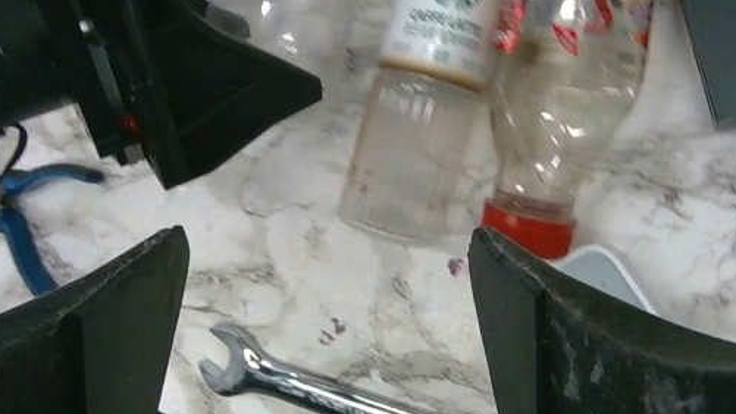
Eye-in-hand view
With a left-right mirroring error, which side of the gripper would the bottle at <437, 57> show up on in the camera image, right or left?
left
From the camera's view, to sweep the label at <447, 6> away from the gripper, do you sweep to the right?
yes
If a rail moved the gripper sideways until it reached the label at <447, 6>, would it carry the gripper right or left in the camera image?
right
